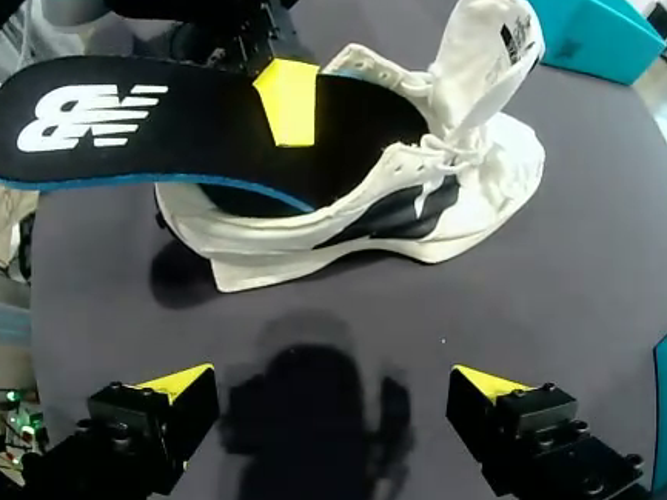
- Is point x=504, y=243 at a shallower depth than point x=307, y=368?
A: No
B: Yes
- A
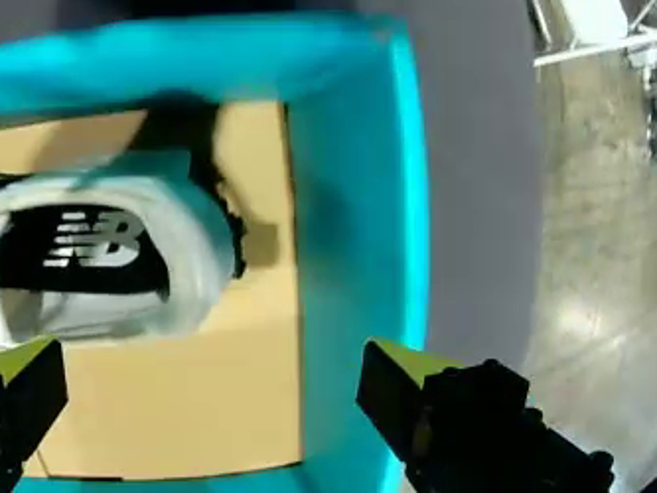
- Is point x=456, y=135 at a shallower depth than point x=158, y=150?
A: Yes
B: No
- B
